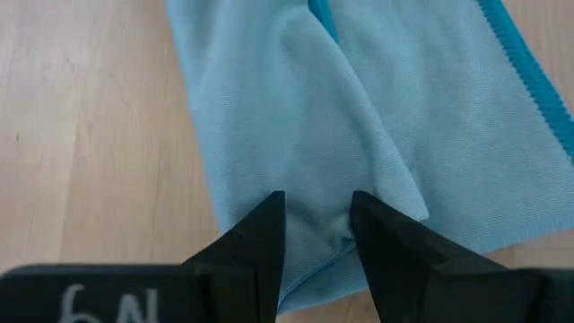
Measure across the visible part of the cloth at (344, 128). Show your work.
Physical size ≈ 13.8 cm
Endpoints: (204, 161), (551, 81)
Size in the image = √((551 - 204)² + (161 - 81)²) = 356 px
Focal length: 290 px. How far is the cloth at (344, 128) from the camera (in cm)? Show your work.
Distance from the camera = focal length × physical size / size in the image = 290 × 13.8 / 356 = 11.2 cm
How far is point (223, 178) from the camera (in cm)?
11.6
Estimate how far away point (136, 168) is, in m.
0.131
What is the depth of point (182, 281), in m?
0.034
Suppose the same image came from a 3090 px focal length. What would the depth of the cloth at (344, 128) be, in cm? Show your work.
Distance from the camera = focal length × physical size / size in the image = 3090 × 13.8 / 356 = 119.8 cm
